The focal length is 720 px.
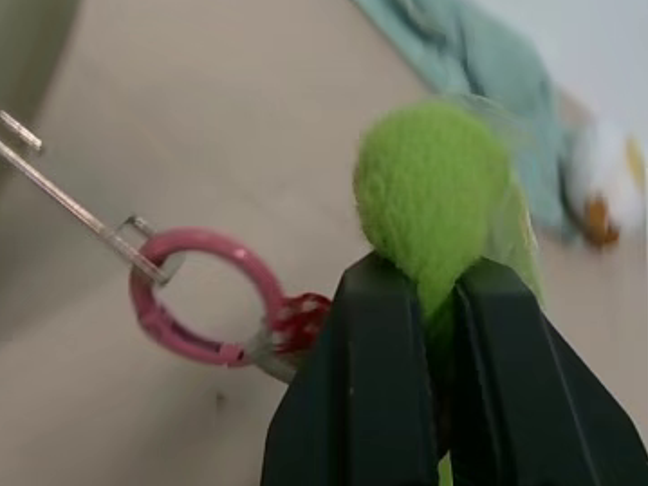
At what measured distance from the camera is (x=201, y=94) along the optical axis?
1.063 feet

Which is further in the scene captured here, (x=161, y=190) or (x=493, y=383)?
(x=161, y=190)

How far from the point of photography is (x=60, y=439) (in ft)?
0.63

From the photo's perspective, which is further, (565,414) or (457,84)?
(457,84)

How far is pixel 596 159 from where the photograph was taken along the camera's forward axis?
17.40 inches

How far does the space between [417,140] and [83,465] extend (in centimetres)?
14.6

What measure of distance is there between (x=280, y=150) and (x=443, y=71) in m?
0.19

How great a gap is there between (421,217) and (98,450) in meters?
0.14

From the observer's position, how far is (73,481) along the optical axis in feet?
0.62

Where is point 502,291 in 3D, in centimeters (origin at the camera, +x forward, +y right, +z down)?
(8.0, 2.0, 0.6)

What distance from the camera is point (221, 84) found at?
1.107 feet

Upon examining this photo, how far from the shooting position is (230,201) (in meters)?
0.29

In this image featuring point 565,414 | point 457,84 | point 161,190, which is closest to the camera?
point 565,414

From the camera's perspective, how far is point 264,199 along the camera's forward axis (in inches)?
11.74

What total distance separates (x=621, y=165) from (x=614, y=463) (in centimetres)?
43.4

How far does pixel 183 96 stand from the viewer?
1.036 ft

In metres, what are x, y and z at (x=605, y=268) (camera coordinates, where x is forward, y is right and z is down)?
(0.445, 0.179, 0.016)

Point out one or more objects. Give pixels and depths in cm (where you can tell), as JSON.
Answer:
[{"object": "green plush keychain", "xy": [435, 192], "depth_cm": 8.5}, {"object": "pink ring", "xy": [210, 295]}]
